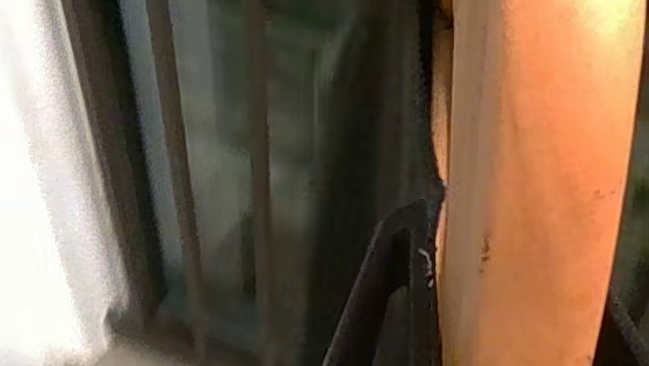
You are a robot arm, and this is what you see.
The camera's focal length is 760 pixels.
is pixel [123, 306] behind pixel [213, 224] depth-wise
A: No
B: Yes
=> B
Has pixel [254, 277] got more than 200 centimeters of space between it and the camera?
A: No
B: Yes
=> A
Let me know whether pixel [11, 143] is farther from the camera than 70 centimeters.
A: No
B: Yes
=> B
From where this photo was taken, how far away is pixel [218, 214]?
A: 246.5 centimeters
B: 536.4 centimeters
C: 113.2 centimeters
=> C
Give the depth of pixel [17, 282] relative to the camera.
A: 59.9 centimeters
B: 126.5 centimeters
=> B
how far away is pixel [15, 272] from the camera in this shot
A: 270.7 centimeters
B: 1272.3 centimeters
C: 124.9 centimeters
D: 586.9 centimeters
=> C
